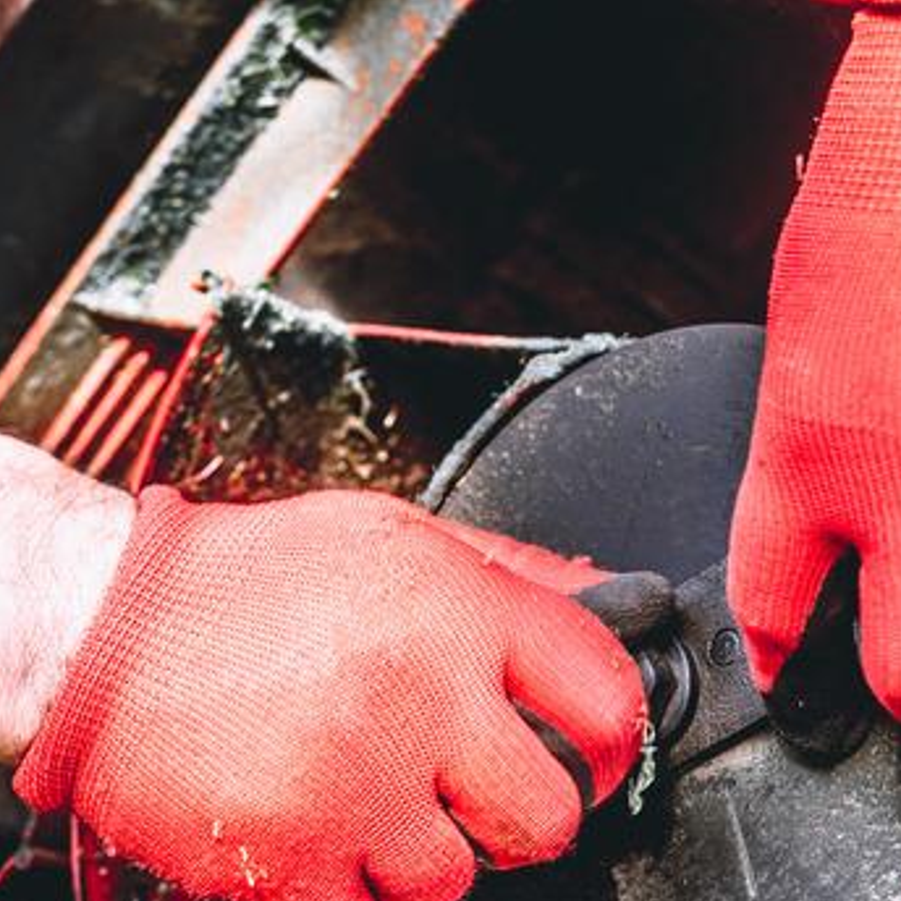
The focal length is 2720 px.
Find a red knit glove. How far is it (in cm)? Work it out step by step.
Location: (331, 711)
Endpoints: (48, 716), (640, 700)
Size in the image = sqrt((640 - 48)**2 + (716 - 700)**2) = 592 px
True size ~ 13.0 cm
Depth = focal length * true size / size in the image = 2720 * 13.0 / 592 = 59.7 cm
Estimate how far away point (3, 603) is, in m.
0.613
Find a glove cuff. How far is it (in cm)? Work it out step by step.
Location: (103, 653)
Endpoints: (32, 808), (176, 491)
Size in the image = sqrt((176 - 32)**2 + (808 - 491)**2) = 348 px
True size ~ 7.8 cm
Depth = focal length * true size / size in the image = 2720 * 7.8 / 348 = 61.0 cm
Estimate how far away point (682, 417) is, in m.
0.644
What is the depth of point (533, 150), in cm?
76.1
